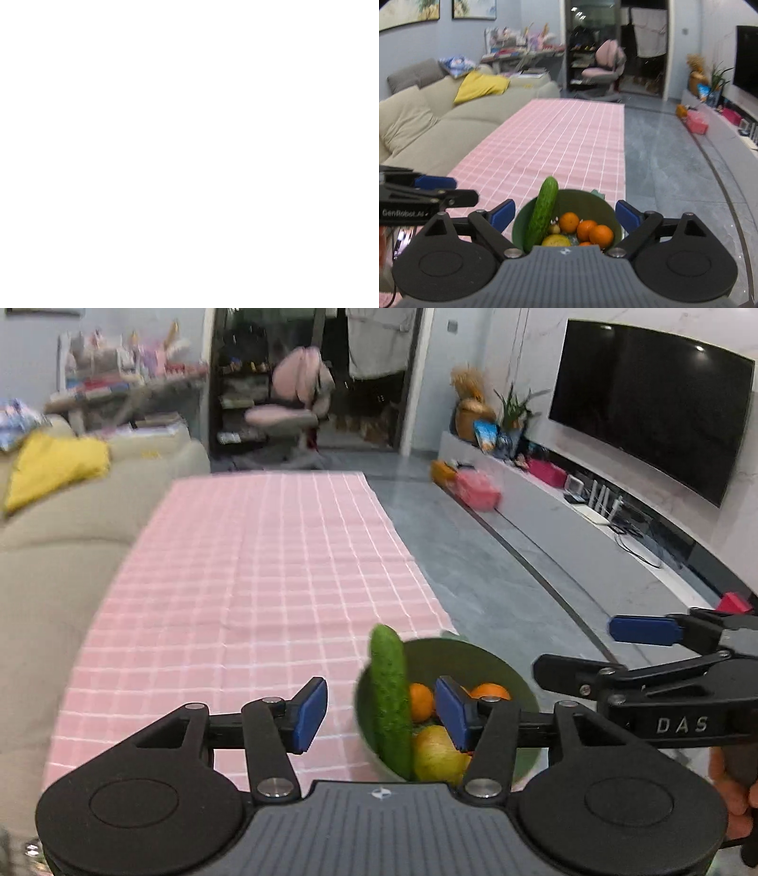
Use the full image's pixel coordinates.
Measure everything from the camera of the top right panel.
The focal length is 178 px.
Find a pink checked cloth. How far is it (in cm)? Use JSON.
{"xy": [559, 142], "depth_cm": 67.4}
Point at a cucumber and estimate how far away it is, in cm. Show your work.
Location: (543, 213)
Edges: (531, 212), (551, 218)
Size in the image = √((551 - 531)² + (218 - 212)²) = 21 px
Real size ≈ 3.7 cm
Distance = focal length × real size / size in the image = 178 × 3.7 / 21 = 31.4 cm
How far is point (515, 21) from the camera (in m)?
2.079
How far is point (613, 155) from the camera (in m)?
0.597
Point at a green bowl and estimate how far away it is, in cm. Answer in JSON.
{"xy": [587, 201], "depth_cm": 36.1}
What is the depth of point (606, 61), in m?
2.050
